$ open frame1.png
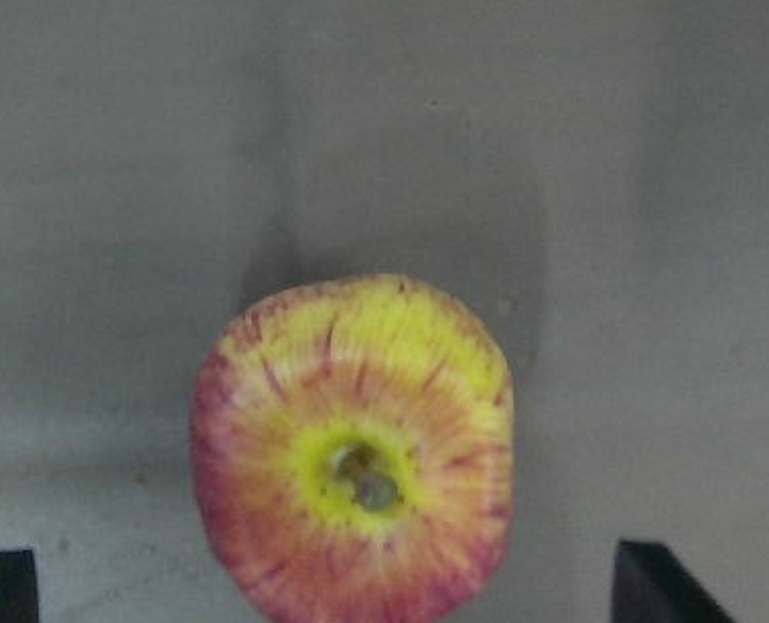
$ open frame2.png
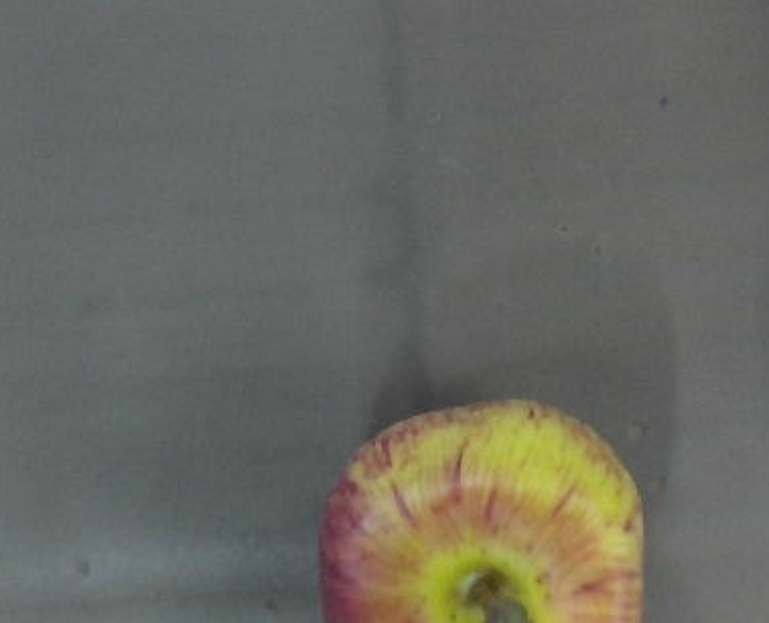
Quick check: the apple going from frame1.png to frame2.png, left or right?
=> right
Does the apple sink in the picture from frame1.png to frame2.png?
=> yes
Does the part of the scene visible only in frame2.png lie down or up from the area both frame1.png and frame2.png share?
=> up
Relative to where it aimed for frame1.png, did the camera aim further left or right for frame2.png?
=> left
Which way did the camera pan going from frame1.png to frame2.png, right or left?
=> left
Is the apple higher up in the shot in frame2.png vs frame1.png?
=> no
